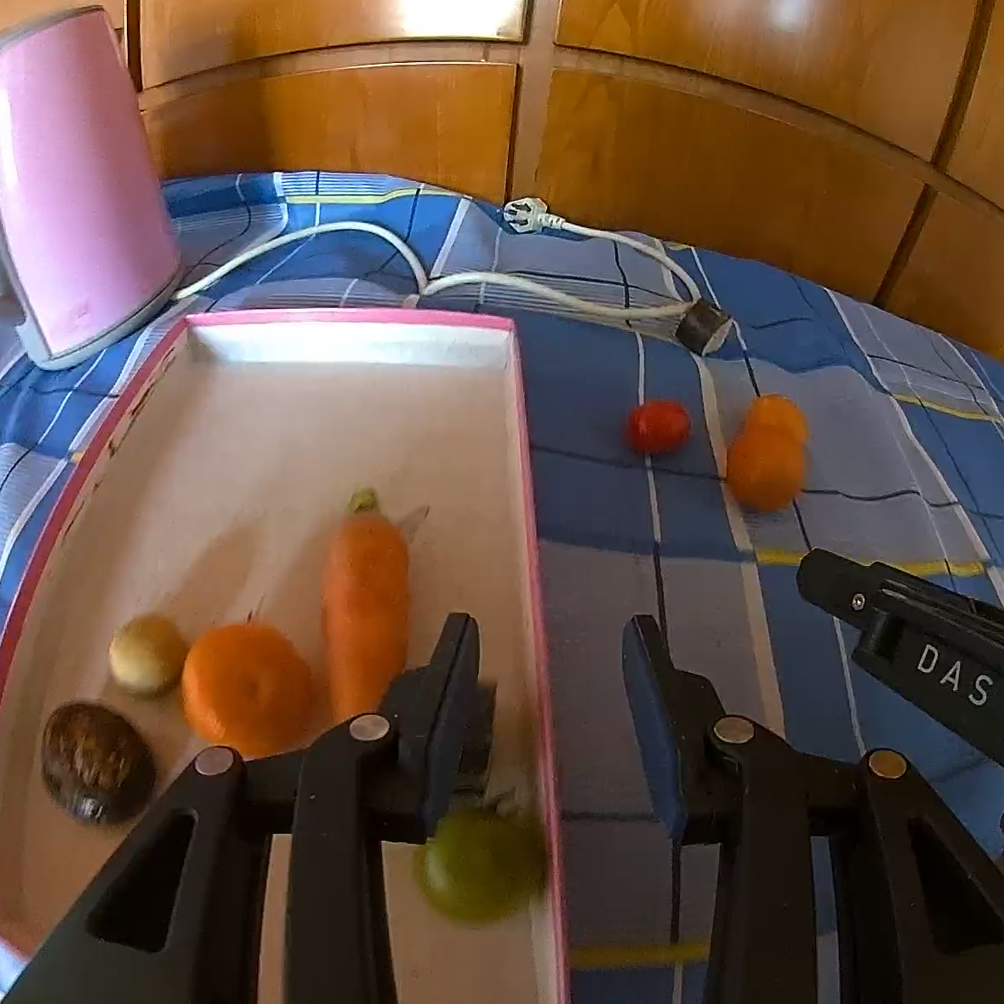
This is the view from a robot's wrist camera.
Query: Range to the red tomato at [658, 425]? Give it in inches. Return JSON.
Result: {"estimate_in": 9.3}
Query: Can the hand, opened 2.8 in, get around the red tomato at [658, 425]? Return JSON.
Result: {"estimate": true}
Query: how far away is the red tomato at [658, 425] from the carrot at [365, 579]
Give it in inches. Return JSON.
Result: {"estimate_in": 5.8}
